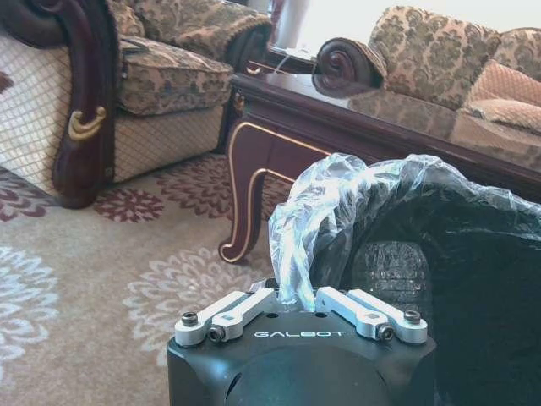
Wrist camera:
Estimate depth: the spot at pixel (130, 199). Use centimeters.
I'd say 113.3 cm.

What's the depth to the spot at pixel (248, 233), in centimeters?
About 90.3 cm.

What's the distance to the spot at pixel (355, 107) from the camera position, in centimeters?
Estimated at 69.7 cm.

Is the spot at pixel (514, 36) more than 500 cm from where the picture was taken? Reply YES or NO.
NO.

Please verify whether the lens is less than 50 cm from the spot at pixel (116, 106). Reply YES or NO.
NO.

